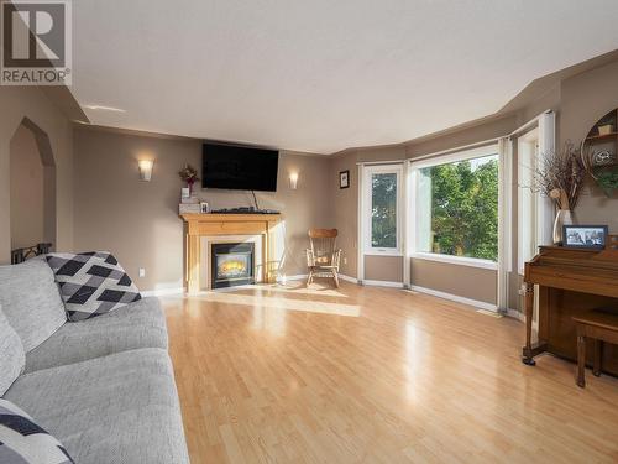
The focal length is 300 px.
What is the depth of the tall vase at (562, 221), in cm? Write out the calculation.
Endpoints: (566, 209), (558, 243)
Physical span ≈ 29.2 cm
Span in pixels = sqrt((566 - 558)^2 + (243 - 209)^2) = 35 px
Depth = focal length * physical span / span in pixels = 300 * 29.2 / 35 = 250.3 cm
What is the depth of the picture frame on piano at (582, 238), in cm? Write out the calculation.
Endpoints: (562, 236), (607, 236)
Physical span ≈ 34.5 cm
Span in pixels = 607 - 562 = 45 px
Depth = focal length * physical span / span in pixels = 300 * 34.5 / 45 = 230.0 cm
